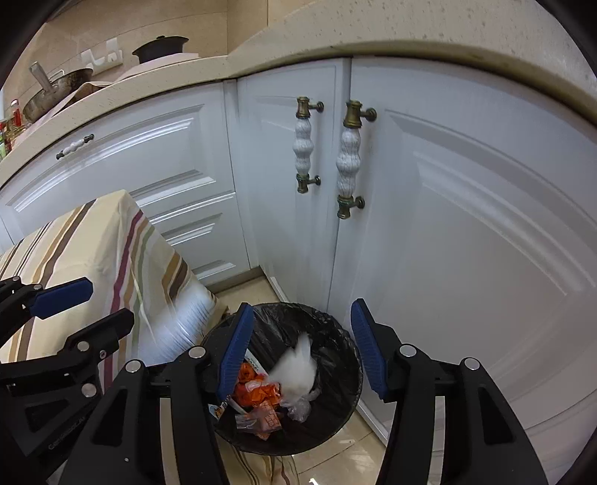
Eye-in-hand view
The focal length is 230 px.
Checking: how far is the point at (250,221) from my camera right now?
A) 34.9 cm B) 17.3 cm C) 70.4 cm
C
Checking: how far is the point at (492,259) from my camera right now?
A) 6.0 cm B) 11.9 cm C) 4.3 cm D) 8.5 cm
B
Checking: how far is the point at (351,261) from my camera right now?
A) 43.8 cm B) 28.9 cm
B
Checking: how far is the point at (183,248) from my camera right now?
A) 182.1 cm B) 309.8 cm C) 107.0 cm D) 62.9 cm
D
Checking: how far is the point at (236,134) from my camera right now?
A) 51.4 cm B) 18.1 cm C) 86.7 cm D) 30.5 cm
A
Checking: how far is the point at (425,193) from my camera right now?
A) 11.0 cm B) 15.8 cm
B
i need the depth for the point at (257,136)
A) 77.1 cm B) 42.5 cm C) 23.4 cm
B
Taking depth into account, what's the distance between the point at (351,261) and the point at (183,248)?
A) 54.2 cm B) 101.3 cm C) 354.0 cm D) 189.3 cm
A
